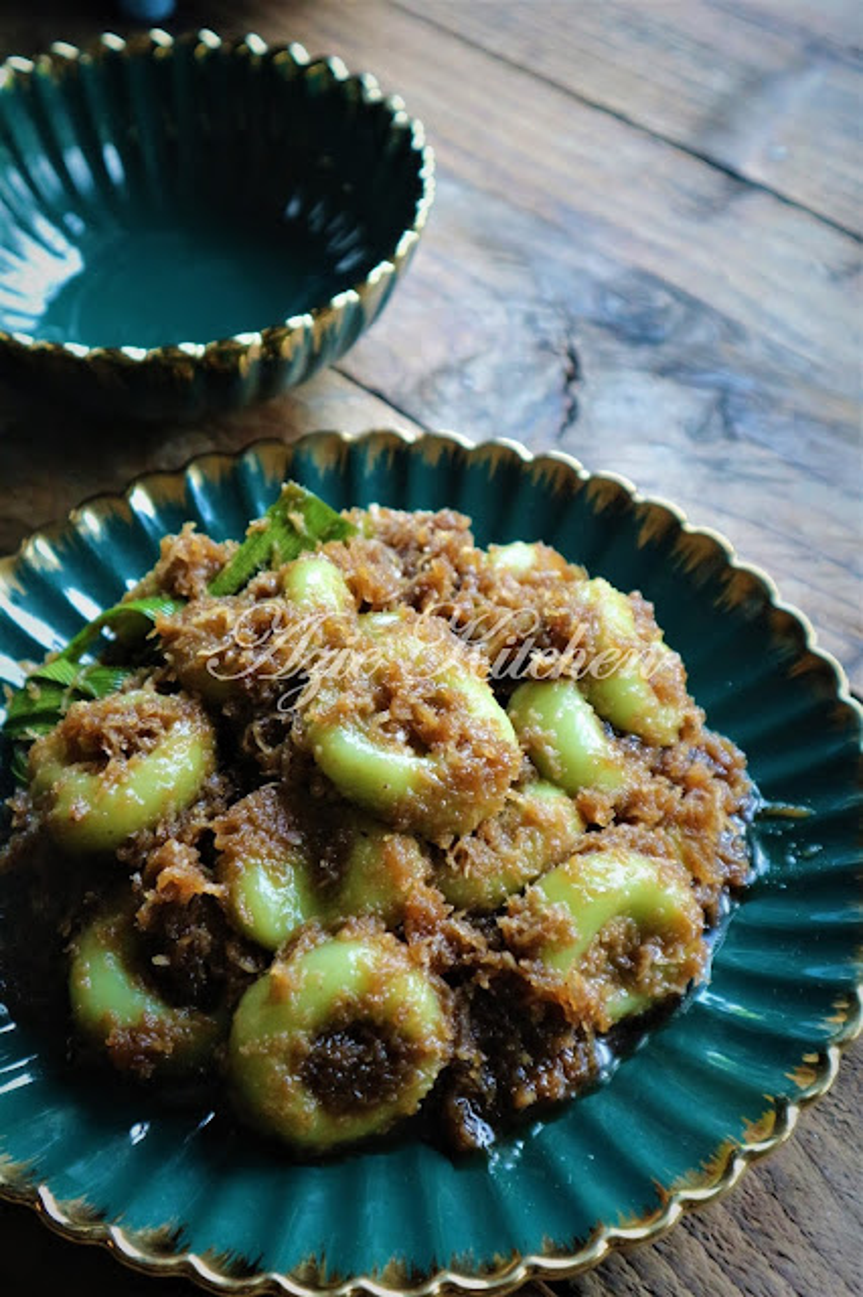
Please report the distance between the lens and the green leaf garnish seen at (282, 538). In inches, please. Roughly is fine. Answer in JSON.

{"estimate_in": 17}

